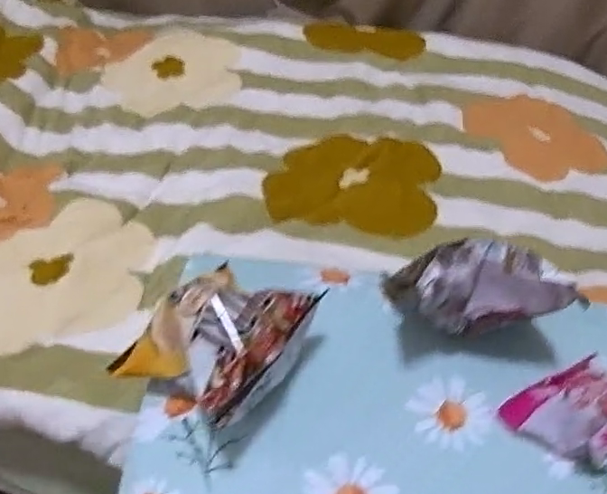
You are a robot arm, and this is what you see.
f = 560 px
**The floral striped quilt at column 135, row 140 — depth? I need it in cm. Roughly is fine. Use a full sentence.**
The floral striped quilt at column 135, row 140 sits 91 cm from the camera.

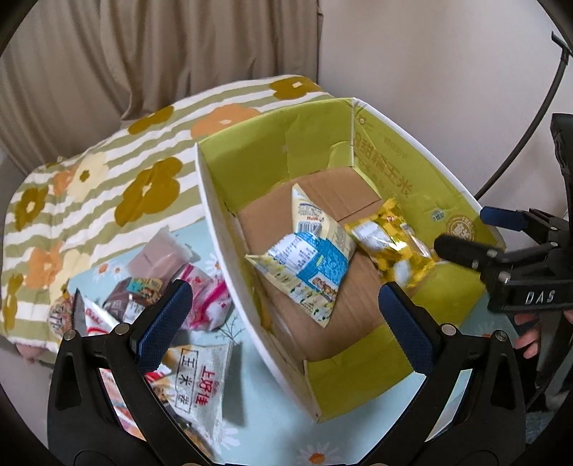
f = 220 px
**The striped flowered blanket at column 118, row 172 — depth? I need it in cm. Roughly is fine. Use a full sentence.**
The striped flowered blanket at column 118, row 172 sits 70 cm from the camera.

